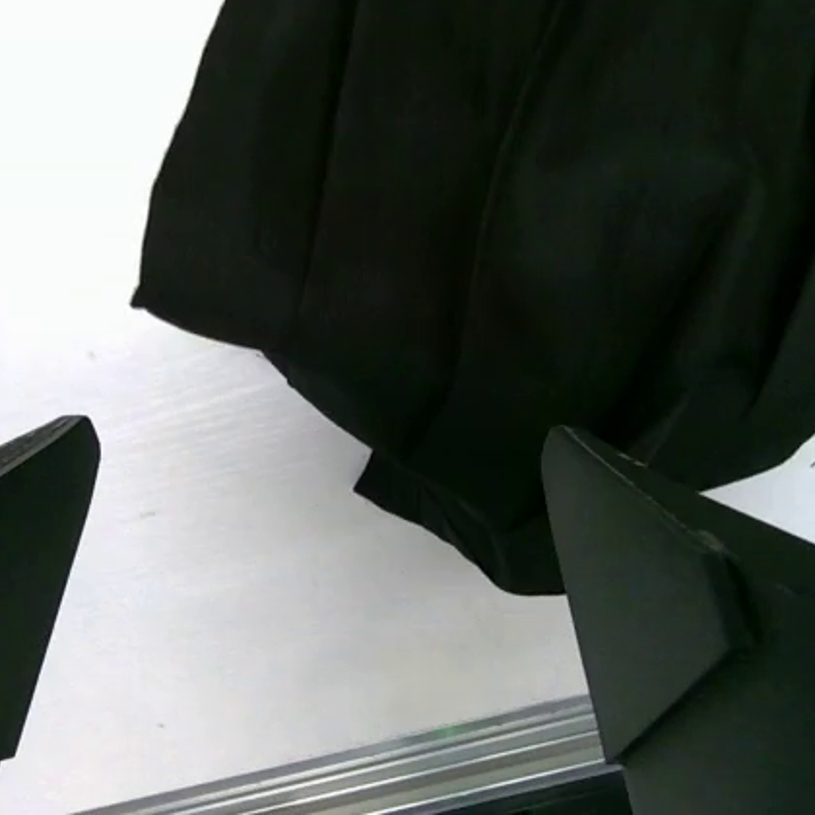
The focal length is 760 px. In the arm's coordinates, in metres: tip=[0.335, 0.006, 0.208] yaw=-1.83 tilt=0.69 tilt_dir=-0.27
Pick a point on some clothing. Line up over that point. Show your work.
Clothing: pixel (528, 160)
Where the gripper would land: (327, 317)
Gap right in the image ~ 0.081 m
Gap up in the image ~ 0.065 m
Image right, in the arm's axes = (cos(yaw), sin(yaw)) = (cos(-1.83), sin(-1.83)) = (-0.256, -0.967)
Image up, in the arm's axes = (-sin(yaw), cos(yaw)) = (0.967, -0.256)
Move = gap right * image right + gap up * image up = 0.081 * (-0.256, -0.967) + 0.065 * (0.967, -0.256) = (0.042, -0.095) m
Target = tip + move = (0.335, 0.006) + (0.042, -0.095) = (0.377, -0.089) m
Length of the move = sqrt(0.042**2 + (-0.095)**2) = 0.104 m
Lined up before the move (within 0.02 m)? 0.104 >= 0.02, so no
